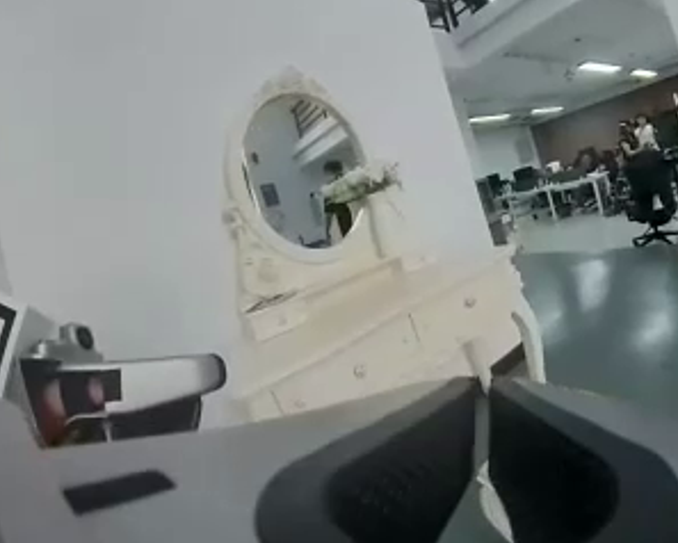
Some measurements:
How far off is the spot at pixel column 594, row 39 from whoever took this picture? I need it in metres.
=> 2.88 metres
Please compare the spot at pixel column 676, row 256 and the spot at pixel column 311, row 370 and say which is nearer to the camera.
=> The spot at pixel column 311, row 370
Of the two, the dressing table at pixel column 382, row 311 and the spot at pixel column 400, row 10, which is closest to the camera?
=> The dressing table at pixel column 382, row 311
Please tell me the depth of the spot at pixel column 610, row 258 as seen from the camera. I need it in metres.
=> 2.47 metres
What's the straight distance from the dressing table at pixel column 382, row 311 over to the spot at pixel column 610, row 258? I need it in metres.
=> 2.75 metres
Which is farther out, the spot at pixel column 676, row 368 or the spot at pixel column 633, row 204?
=> The spot at pixel column 633, row 204
